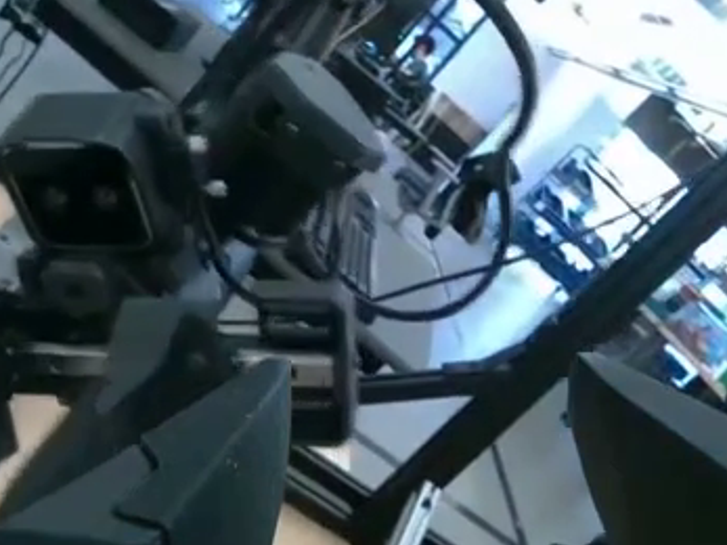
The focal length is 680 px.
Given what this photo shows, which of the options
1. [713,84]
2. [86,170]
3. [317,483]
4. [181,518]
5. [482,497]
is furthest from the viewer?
[713,84]

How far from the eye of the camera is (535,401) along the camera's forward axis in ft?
1.990

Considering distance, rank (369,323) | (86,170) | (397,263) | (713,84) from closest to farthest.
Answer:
(86,170), (369,323), (397,263), (713,84)

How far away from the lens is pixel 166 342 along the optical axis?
0.203 metres

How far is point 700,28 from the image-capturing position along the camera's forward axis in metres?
4.205

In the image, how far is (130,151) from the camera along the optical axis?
0.726ft

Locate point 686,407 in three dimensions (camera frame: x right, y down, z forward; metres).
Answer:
(0.039, 0.016, 0.083)

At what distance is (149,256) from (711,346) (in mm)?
5032

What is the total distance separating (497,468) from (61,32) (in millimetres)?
3218

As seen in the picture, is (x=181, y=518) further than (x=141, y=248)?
No

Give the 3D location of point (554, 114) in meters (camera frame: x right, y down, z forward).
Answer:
(1.312, -1.092, 4.652)

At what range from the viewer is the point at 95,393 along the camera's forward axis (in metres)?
0.190

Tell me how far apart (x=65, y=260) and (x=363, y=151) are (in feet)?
0.399

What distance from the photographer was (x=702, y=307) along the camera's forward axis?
466.0 centimetres

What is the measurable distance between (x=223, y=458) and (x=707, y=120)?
4987 millimetres

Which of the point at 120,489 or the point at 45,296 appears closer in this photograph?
the point at 120,489

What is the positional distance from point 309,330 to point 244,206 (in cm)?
8.2

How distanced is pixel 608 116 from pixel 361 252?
3993 millimetres

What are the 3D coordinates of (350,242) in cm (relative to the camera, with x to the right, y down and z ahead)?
(-2.0, -4.8, 105.5)

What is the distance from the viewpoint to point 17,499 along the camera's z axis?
160mm

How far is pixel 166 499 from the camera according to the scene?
0.206 ft

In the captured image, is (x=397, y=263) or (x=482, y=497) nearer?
(x=397, y=263)

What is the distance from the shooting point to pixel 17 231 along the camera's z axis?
2.038 ft
